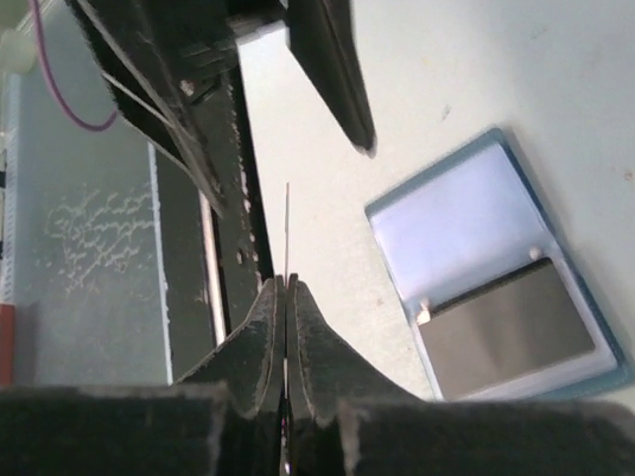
[request] Depth comparison between the surface at column 512, row 107 and the surface at column 362, row 376: which is farther?
[reply] The surface at column 512, row 107
[request] In this picture, how far from the camera is the surface at column 608, row 353, in cm? Round it. Write numbers in words.
[reply] Twenty-five centimetres
[request] I'm trying to figure out how much farther back the surface at column 362, row 242 is than the surface at column 614, row 414. Any idea, in cm? Round it. Write numbers in words.
[reply] Thirty-three centimetres
